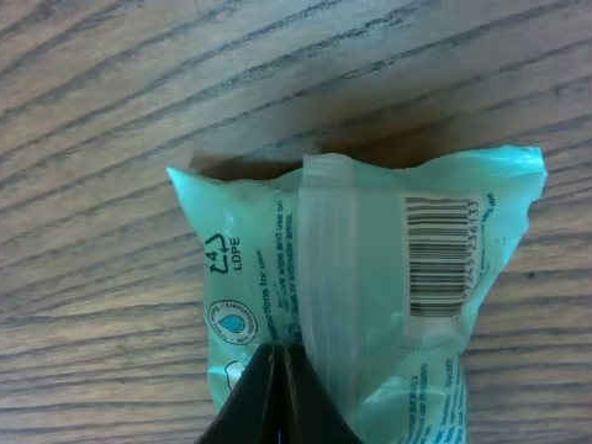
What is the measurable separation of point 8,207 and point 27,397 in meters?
0.072

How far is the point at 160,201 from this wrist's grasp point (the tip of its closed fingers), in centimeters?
5.7

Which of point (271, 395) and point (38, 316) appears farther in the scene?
point (38, 316)

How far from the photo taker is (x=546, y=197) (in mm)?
105

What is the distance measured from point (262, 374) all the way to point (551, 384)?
0.094 meters

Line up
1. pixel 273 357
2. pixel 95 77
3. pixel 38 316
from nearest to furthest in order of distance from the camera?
1. pixel 273 357
2. pixel 95 77
3. pixel 38 316

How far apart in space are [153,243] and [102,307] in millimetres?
30

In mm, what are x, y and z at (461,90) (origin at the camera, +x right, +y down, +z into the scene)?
(41, -32, 100)

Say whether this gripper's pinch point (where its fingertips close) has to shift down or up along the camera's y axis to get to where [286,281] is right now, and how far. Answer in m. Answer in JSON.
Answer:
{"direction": "up", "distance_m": 0.021}

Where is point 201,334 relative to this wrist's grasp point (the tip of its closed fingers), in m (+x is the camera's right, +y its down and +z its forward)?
(-0.026, 0.002, 0.032)

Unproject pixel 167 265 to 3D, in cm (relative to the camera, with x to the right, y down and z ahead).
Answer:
(-4.0, 1.3, 12.1)

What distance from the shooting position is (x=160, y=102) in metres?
0.107

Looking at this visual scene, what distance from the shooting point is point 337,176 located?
0.092m

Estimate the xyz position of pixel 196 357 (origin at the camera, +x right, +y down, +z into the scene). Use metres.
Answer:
(-0.032, 0.044, 0.129)

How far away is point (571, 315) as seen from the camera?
113 mm

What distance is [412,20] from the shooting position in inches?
3.80

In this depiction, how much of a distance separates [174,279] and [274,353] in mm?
48

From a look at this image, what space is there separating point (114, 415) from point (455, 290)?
12.4cm

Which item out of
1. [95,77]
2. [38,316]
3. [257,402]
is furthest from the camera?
[38,316]

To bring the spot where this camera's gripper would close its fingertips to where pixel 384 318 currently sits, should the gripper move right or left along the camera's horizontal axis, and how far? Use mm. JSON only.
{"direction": "right", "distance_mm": 24}

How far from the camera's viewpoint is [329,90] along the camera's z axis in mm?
103

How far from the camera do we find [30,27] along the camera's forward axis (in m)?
0.105

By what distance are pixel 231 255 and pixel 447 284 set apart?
0.159ft

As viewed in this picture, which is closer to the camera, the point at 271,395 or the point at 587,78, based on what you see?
the point at 271,395

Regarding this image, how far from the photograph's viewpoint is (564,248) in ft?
0.356

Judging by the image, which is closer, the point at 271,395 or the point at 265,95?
the point at 271,395

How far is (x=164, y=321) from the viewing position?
0.415ft
